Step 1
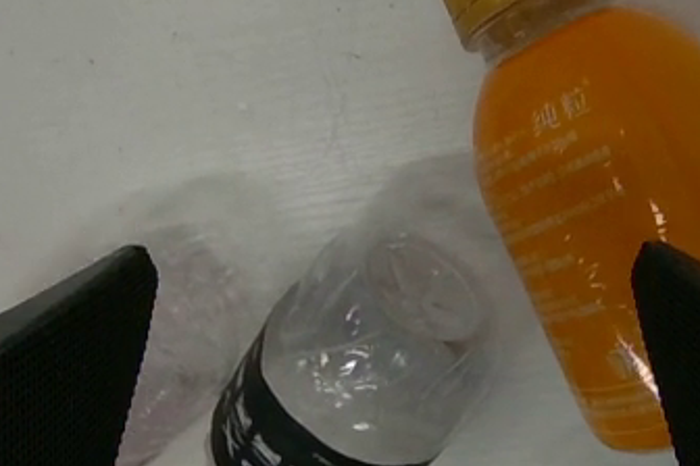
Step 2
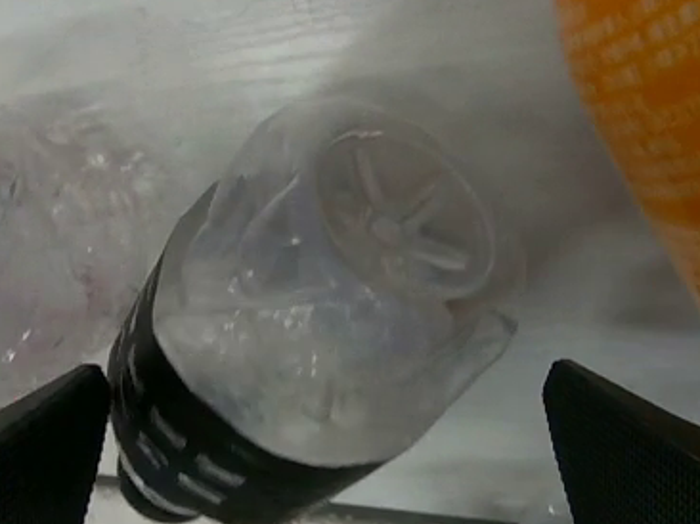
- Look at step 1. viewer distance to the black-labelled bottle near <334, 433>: 20.5 centimetres
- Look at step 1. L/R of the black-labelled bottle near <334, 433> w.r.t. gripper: left
